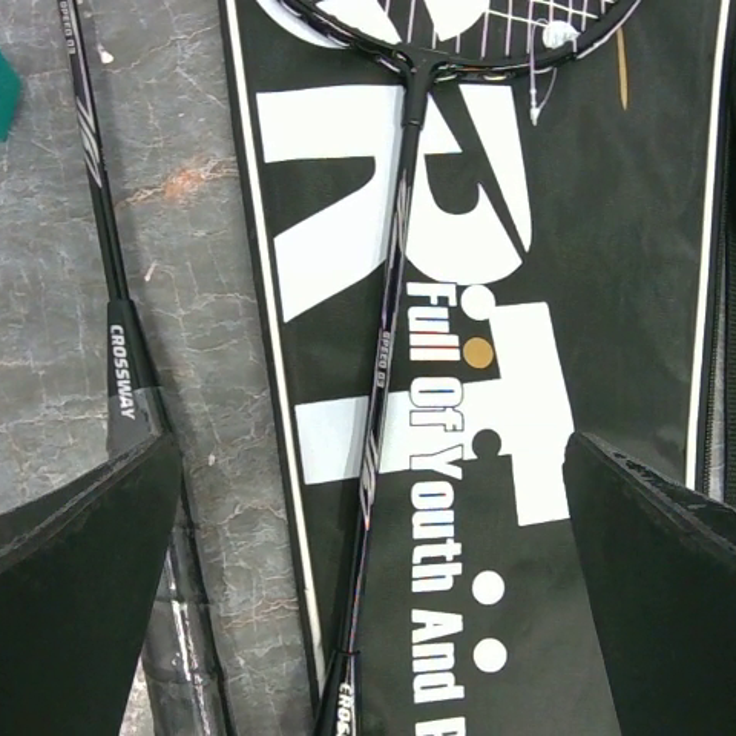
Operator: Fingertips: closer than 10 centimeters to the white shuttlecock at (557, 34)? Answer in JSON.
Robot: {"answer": false}
